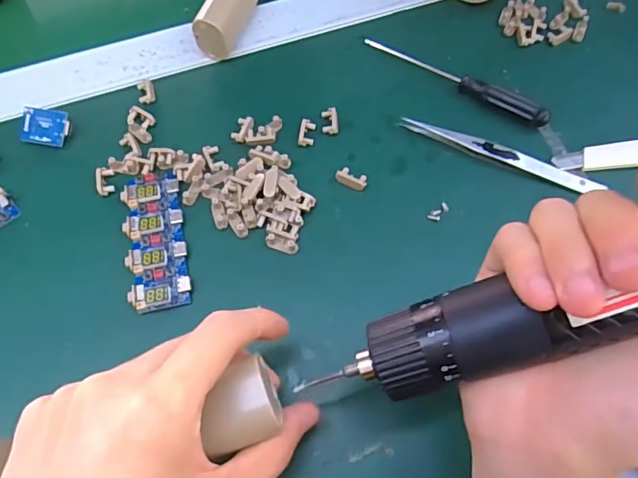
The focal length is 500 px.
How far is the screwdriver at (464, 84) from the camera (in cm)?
33.3
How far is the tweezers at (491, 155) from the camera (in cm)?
30.8
